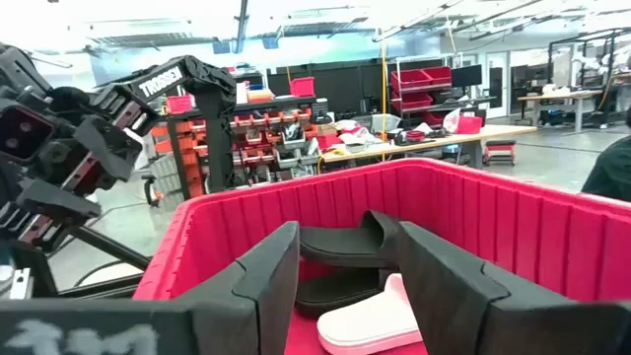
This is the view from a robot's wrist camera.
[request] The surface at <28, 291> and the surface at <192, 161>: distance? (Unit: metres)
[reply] Approximately 1.934 metres.
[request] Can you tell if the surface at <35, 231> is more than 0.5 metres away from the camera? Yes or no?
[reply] No.
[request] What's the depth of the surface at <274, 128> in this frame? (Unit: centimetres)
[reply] Approximately 217.8 centimetres.
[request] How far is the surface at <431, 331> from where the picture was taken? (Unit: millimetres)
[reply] Approximately 80 millimetres.
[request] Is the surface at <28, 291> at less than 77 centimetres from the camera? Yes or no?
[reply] Yes.
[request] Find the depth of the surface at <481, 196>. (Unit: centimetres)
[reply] Approximately 42.5 centimetres.
